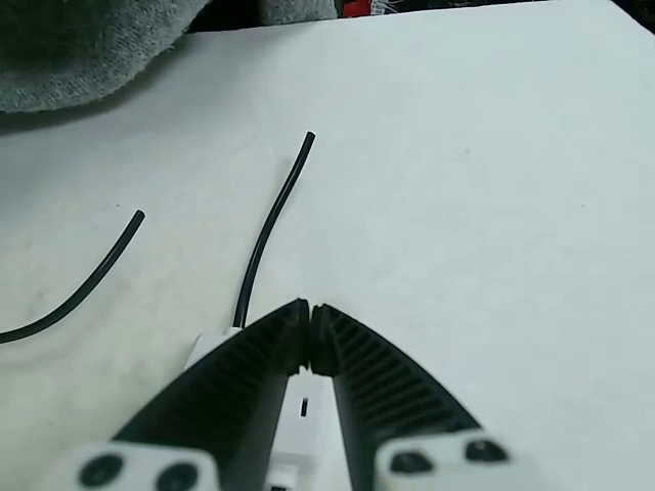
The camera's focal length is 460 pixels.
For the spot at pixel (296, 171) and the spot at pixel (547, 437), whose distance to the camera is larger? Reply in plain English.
Of the pair the spot at pixel (296, 171) and the spot at pixel (547, 437), the one farther out is the spot at pixel (296, 171).
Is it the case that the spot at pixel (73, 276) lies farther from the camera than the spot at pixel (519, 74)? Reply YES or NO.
NO
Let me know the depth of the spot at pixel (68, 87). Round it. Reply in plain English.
The distance between the lens and the spot at pixel (68, 87) is 26cm.
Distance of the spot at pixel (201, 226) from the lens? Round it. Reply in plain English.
Relative to the camera, the spot at pixel (201, 226) sits at a depth of 24cm.
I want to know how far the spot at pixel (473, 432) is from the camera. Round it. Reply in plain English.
From the look of it, the spot at pixel (473, 432) is 8cm from the camera.
